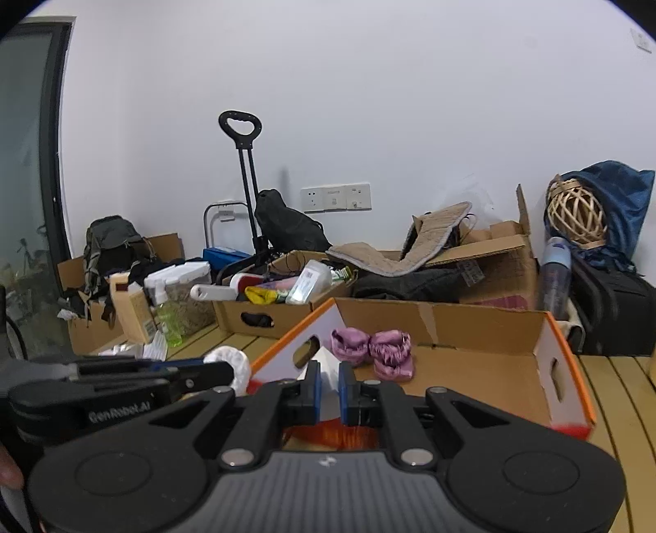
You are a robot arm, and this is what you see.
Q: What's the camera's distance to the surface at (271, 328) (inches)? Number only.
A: 20.1
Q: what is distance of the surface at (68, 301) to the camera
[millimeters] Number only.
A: 1108
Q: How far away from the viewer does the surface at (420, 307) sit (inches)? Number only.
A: 16.6
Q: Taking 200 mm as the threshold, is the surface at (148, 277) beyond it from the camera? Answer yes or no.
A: yes
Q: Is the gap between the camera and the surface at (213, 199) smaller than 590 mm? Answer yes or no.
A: no
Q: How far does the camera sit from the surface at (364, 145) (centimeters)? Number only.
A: 91.9
